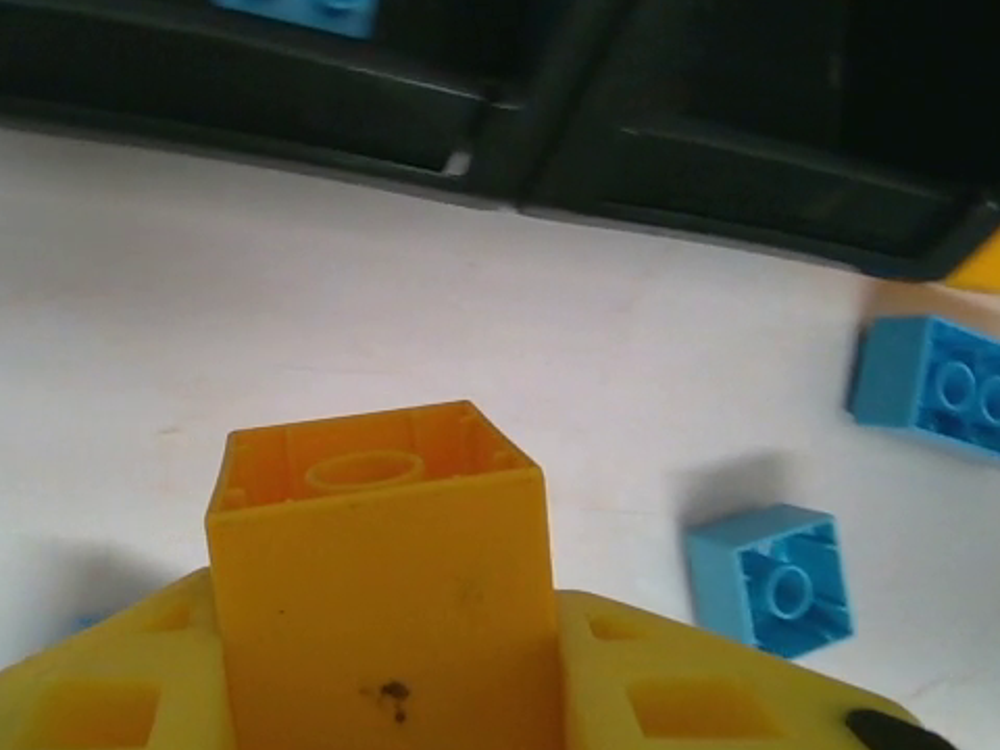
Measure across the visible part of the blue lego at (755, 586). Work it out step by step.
Physical size ~ 3.6 cm
Opposite edges: (694, 597), (840, 571)
Size in the image = sqrt((840 - 694)**2 + (597 - 571)**2) = 148 px
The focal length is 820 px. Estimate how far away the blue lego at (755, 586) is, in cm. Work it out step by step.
Depth = focal length * physical size / size in the image = 820 * 3.6 / 148 = 19.9 cm
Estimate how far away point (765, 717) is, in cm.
6.3
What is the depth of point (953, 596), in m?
0.24
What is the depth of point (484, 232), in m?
0.20
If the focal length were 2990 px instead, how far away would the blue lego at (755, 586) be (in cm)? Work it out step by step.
Depth = focal length * physical size / size in the image = 2990 * 3.6 / 148 = 72.7 cm
